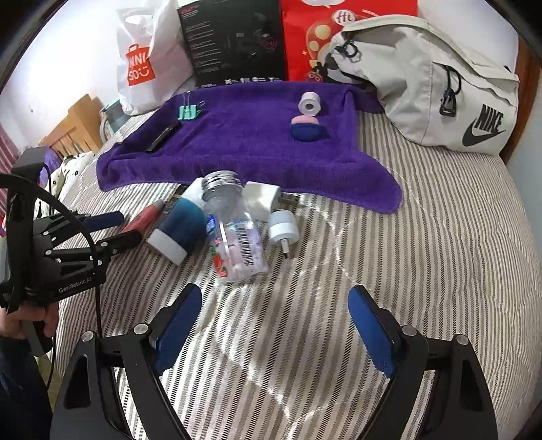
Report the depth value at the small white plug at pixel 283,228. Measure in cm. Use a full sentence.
The range from the camera to the small white plug at pixel 283,228 is 15.5 cm.
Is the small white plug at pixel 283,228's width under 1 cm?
No
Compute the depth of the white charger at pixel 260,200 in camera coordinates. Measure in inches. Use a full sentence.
The camera sees the white charger at pixel 260,200 at a depth of 6.7 in.
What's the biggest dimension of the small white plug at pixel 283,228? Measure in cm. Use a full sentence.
Tip to tip, the small white plug at pixel 283,228 measures about 3.7 cm.
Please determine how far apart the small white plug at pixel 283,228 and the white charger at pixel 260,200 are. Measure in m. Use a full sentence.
Going straight from the small white plug at pixel 283,228 to the white charger at pixel 260,200 covers 0.034 m.
